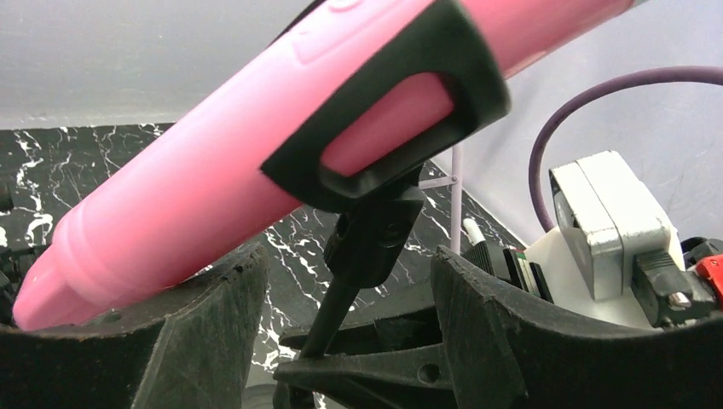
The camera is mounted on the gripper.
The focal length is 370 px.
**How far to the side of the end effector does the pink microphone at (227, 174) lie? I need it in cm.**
My estimate is 2.4cm to the left.

